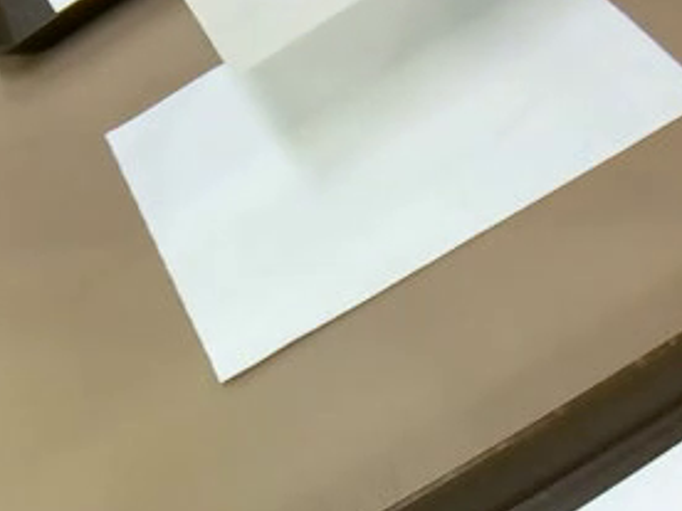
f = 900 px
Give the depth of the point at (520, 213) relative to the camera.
43.6 cm

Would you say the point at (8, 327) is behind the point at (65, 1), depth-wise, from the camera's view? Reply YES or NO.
NO

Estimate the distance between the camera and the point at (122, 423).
44.1 cm

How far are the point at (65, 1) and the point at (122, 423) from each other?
36.9 cm

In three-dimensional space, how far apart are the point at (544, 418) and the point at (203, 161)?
26.3 cm

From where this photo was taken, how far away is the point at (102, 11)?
63.1 cm

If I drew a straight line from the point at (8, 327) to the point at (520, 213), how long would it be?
29.8 cm

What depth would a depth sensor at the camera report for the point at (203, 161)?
51.8 cm

